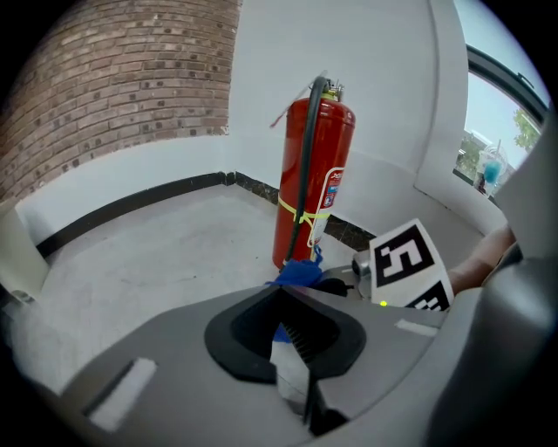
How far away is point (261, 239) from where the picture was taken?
474 millimetres

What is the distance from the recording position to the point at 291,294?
88mm

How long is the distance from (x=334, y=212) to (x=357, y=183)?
14.1 centimetres

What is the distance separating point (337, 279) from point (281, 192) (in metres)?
0.197

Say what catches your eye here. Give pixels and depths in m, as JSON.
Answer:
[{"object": "black hose", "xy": [304, 156], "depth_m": 0.172}]

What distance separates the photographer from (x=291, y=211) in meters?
0.265

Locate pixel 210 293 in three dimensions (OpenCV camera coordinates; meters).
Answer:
(-0.169, 0.182, 0.290)

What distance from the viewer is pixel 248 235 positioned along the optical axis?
0.486 metres

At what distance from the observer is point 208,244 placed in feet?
1.400

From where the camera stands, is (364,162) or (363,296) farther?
(364,162)

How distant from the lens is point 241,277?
1.126 feet

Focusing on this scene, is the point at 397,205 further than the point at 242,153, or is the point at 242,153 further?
the point at 242,153

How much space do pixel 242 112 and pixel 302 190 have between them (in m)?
0.779

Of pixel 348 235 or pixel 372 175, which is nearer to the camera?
pixel 372 175

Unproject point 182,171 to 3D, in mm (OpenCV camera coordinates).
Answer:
(-576, -311, 673)

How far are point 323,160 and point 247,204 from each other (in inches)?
21.04

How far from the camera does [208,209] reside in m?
0.600

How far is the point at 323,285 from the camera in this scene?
0.581 ft
